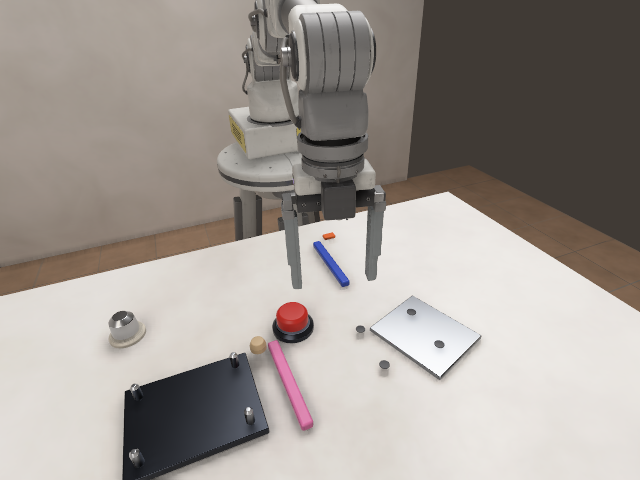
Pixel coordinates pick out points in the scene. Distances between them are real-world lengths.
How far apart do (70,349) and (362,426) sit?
49.9 centimetres

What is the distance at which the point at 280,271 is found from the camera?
81.2cm

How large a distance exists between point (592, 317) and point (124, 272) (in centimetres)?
90.5

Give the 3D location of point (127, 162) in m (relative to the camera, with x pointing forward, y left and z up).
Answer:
(2.116, 1.051, 0.423)

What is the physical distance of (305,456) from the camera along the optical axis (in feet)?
1.60

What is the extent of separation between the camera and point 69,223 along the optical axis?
2161mm

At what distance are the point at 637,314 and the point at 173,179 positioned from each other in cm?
217.0

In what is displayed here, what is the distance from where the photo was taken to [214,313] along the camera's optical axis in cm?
71.2

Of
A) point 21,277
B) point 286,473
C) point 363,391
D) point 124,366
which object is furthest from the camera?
point 21,277

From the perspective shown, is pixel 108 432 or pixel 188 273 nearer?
pixel 108 432

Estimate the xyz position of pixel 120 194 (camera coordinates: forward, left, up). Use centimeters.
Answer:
(218.6, 112.5, 25.7)

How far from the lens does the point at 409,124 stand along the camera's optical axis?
2675mm

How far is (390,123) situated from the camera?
2615 mm

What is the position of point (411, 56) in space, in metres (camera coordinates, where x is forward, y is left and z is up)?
(2.431, -0.574, 1.151)

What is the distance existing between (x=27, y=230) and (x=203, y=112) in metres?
1.15

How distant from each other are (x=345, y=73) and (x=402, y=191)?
8.227ft

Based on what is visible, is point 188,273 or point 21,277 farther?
point 21,277

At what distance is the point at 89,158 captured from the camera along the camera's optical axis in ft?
6.68

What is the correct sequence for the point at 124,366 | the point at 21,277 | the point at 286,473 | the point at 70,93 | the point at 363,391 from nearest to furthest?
the point at 286,473, the point at 363,391, the point at 124,366, the point at 70,93, the point at 21,277

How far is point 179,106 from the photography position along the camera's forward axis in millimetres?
2075

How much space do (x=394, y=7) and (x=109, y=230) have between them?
6.895 feet

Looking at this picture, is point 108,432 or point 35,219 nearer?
point 108,432

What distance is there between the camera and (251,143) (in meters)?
0.98
